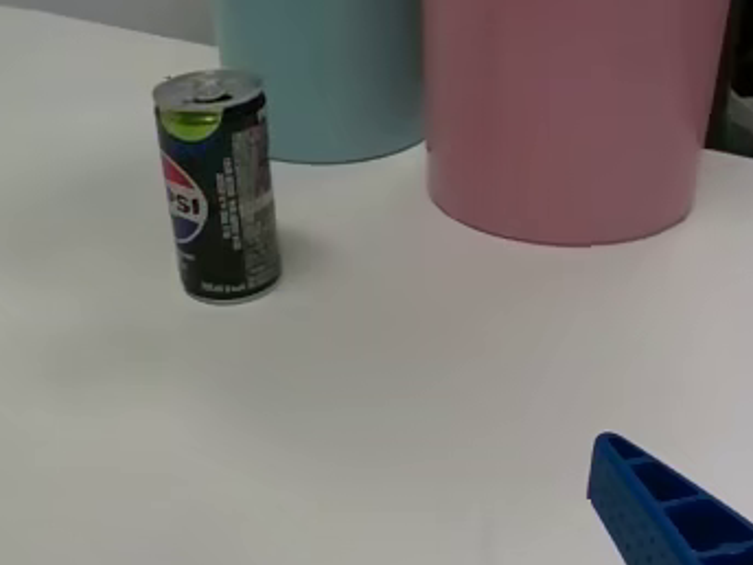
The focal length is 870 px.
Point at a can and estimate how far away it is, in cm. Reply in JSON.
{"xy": [211, 139], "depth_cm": 38.4}
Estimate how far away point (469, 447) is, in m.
0.322
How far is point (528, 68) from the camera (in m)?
0.409
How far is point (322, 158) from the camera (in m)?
0.562
